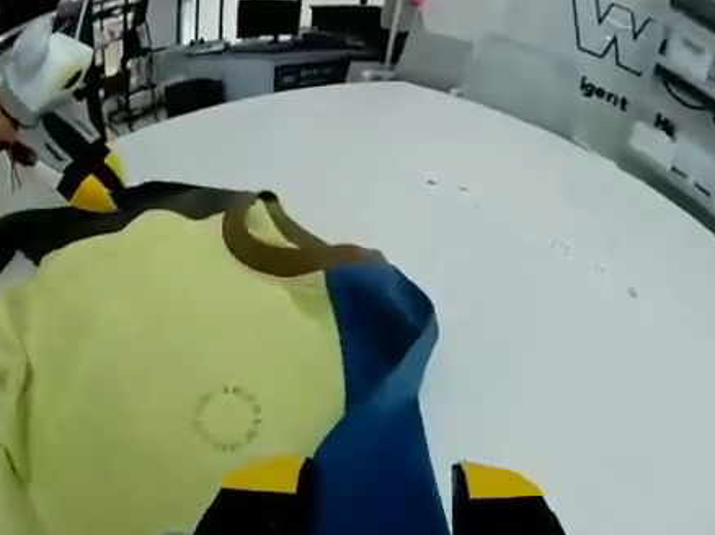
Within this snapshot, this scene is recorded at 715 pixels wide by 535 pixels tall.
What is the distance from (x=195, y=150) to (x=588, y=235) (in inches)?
18.70

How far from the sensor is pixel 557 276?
248 mm

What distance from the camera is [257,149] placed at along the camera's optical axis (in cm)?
39.1

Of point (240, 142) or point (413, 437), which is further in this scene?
point (240, 142)

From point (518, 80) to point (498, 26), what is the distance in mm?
1064

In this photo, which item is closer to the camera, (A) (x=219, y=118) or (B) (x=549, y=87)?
(A) (x=219, y=118)

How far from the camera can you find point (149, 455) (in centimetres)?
11.7

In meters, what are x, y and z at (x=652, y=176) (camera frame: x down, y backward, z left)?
(-0.588, -1.411, -1.684)

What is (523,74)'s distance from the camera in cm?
110.3

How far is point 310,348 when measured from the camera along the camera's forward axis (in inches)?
6.73

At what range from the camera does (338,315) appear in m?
0.186

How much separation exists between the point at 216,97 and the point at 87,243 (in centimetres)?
236.4

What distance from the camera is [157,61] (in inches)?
127.00

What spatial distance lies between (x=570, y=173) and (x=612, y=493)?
1.653 ft

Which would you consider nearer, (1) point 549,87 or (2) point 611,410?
(2) point 611,410

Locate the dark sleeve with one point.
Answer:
[44,230]

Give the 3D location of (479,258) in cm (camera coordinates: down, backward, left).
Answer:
(-0.8, -25.3, -9.3)

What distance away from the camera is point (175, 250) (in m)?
0.225
